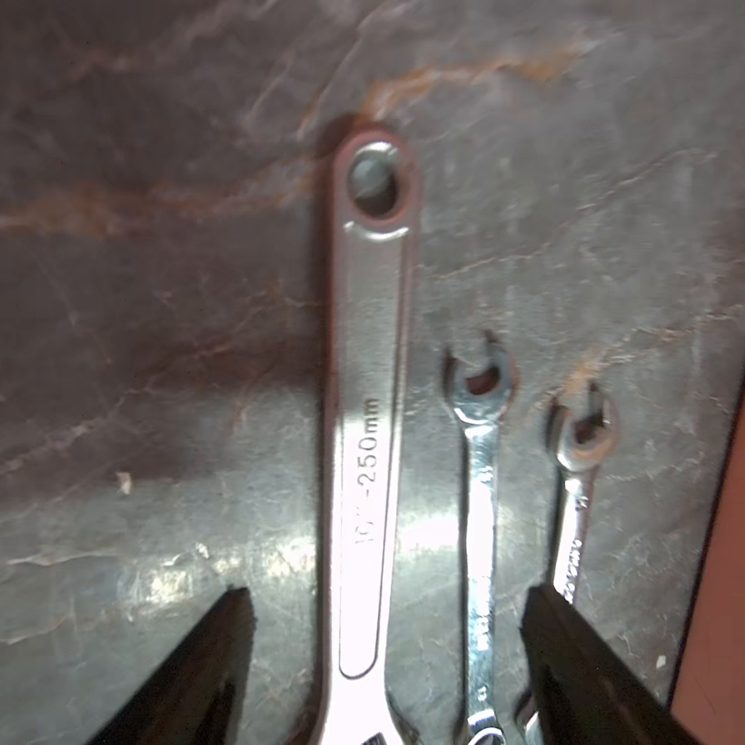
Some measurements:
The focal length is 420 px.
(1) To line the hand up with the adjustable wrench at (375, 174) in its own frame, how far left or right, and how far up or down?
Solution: Go 4 mm to the left and 80 mm up.
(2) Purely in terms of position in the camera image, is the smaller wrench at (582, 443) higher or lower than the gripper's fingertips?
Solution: In the camera image, the smaller wrench at (582, 443) appears higher than the gripper's fingertips.
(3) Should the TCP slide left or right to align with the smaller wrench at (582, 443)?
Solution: I'm going with right.
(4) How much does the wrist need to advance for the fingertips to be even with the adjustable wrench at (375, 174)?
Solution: 69 mm or so.
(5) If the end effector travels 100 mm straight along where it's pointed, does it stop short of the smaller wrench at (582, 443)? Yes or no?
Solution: no
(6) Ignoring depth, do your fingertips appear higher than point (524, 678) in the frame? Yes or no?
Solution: Yes.
